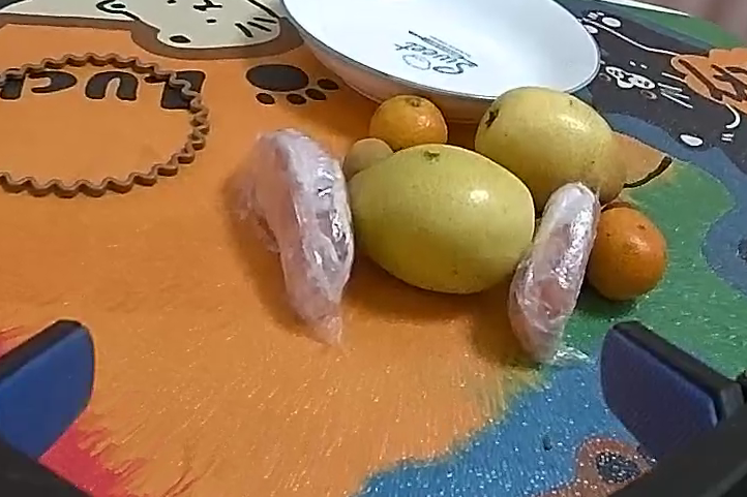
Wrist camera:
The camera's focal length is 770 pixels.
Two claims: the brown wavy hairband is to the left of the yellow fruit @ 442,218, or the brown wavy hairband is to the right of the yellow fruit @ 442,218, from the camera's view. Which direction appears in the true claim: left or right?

Left.

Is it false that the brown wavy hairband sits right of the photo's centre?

Yes.

